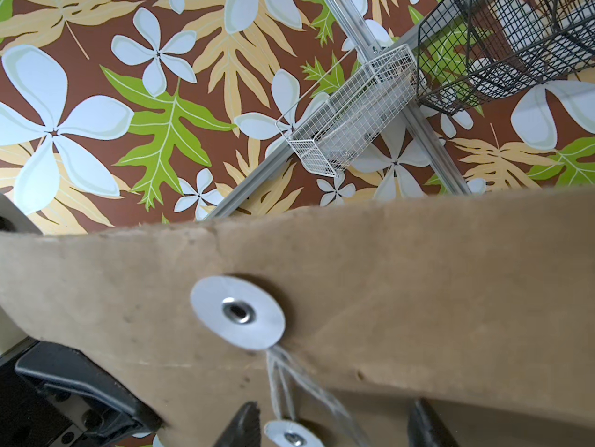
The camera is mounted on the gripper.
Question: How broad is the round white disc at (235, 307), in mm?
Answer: 26mm

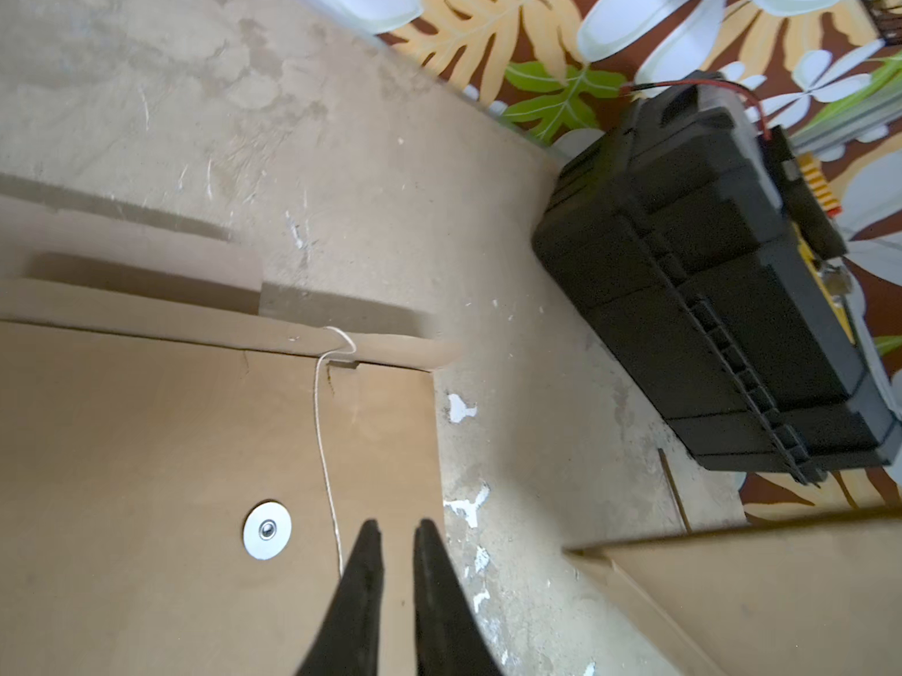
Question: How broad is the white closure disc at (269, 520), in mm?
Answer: 23mm

